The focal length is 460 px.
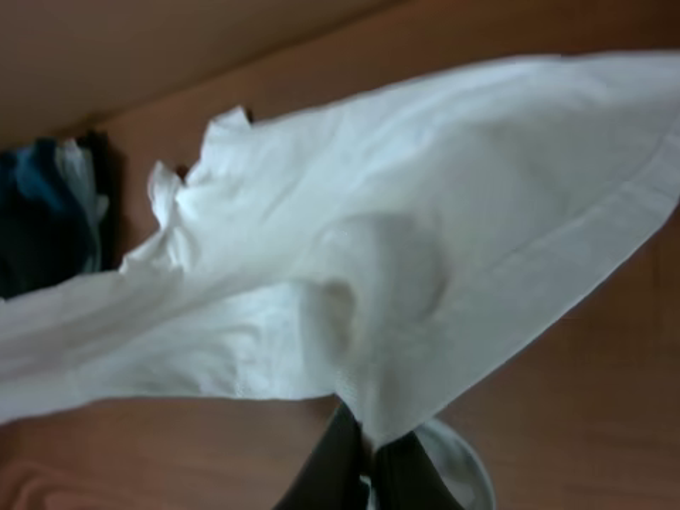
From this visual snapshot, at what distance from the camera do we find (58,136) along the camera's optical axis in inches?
32.93

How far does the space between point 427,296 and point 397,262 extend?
0.043 meters

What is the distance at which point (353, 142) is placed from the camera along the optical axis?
50.5 cm

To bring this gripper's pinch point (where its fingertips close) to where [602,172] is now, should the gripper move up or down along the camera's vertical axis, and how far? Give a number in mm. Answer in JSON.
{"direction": "up", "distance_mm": 106}

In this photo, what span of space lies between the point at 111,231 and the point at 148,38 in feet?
1.016

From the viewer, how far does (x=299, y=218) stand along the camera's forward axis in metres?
0.531

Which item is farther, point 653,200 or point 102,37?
point 102,37

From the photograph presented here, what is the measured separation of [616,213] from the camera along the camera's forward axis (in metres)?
0.368

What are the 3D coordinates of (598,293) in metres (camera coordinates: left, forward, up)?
(-0.230, 0.390, -0.035)

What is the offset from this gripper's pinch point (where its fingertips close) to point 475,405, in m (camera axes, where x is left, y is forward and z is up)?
(-0.125, 0.344, -0.113)

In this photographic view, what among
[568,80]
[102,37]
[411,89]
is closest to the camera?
[568,80]

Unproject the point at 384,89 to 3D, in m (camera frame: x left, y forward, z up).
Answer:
(-0.050, 0.508, 0.184)

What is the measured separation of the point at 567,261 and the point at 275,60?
439mm

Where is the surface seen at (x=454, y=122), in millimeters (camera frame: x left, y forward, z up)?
(-112, 443, 130)

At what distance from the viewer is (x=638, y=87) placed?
0.377 m

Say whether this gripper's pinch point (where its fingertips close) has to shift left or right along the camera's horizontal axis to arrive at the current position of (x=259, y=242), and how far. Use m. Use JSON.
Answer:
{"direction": "left", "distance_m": 0.102}

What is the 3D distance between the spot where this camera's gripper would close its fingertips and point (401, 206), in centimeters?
36.5

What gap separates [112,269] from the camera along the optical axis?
73.7 centimetres

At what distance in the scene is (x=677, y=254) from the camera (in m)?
0.362

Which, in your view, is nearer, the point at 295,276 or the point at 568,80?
the point at 568,80

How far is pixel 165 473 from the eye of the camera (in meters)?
0.645

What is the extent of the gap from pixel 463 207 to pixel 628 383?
207mm

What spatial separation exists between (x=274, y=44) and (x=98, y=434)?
62.5cm

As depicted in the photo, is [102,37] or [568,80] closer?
[568,80]

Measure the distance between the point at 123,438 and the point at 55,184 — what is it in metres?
0.379

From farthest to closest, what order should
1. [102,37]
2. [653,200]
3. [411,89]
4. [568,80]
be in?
[102,37]
[411,89]
[568,80]
[653,200]

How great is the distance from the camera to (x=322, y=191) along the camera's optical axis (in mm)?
520
